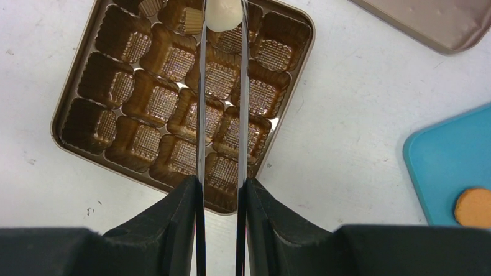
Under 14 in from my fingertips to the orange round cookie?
yep
